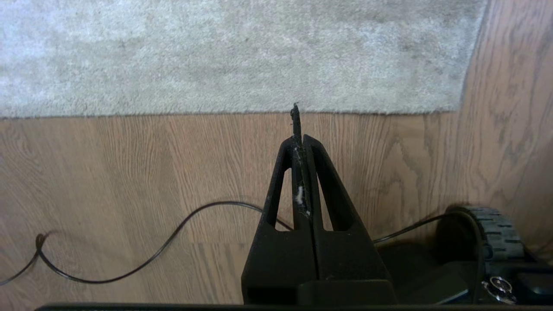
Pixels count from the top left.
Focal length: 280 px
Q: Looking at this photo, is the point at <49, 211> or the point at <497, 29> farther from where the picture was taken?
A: point at <49, 211>
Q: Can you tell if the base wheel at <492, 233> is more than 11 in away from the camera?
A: yep
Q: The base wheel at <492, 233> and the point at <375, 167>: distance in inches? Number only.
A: 7.8
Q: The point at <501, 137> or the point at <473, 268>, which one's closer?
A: point at <473, 268>
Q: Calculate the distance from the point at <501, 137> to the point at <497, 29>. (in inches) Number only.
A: 6.9
